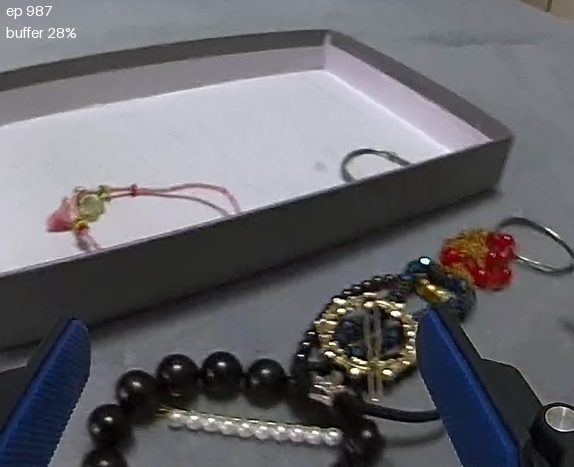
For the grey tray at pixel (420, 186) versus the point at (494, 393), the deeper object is the grey tray at pixel (420, 186).
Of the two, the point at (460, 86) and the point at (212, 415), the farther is the point at (460, 86).
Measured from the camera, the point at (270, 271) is 9 inches away.
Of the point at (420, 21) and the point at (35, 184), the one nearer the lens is the point at (35, 184).
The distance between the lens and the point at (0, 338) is 6 inches.
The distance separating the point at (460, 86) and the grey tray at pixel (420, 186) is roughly 10 inches.
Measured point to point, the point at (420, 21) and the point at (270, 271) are 22 inches apart.
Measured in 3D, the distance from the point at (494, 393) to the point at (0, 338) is 6 inches.
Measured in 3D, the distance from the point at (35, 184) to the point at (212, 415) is 6 inches.
